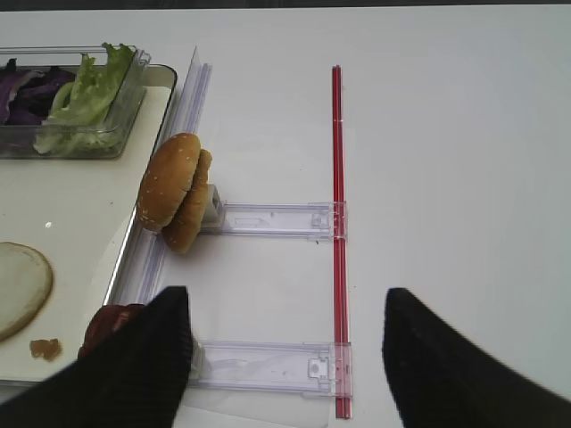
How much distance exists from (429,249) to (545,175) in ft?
0.44

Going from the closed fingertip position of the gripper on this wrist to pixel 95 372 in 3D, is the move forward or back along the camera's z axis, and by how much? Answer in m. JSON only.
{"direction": "back", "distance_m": 0.044}

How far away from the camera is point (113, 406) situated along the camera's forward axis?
71 mm

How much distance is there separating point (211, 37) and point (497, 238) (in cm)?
39.6

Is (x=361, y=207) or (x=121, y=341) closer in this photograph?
(x=121, y=341)

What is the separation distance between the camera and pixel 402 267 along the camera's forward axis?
334 mm

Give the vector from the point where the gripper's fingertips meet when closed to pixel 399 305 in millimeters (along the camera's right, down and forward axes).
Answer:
(27, -8, -15)

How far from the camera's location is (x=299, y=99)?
1.511ft

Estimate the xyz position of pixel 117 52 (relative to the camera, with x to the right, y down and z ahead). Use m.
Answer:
(-0.170, -0.148, 0.438)

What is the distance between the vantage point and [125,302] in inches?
12.99

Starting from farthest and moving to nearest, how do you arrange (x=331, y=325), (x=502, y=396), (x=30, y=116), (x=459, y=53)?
(x=459, y=53), (x=30, y=116), (x=331, y=325), (x=502, y=396)

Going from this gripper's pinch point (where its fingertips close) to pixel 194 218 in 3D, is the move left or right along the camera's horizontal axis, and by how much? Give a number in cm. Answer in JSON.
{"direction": "left", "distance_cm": 6.8}

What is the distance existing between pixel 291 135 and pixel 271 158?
0.114 feet

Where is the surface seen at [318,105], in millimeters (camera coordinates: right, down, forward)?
(32, -99, 453)

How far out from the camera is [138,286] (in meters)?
0.34

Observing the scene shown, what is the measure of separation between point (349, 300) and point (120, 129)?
0.27 metres

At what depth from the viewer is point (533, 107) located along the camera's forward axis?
1.431 feet

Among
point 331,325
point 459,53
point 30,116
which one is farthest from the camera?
point 459,53

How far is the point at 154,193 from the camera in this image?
306 mm

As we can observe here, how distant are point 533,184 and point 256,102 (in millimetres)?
274

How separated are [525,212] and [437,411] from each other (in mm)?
328

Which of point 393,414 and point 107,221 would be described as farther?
point 107,221

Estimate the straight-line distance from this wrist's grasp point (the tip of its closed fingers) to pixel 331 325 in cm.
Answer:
20.3

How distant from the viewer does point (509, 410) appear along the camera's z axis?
6.4cm

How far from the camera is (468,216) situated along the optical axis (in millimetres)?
361

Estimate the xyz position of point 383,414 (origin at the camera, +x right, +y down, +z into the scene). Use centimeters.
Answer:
(6.0, 13.4, 27.6)

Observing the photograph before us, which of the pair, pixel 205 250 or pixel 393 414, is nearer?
pixel 393 414
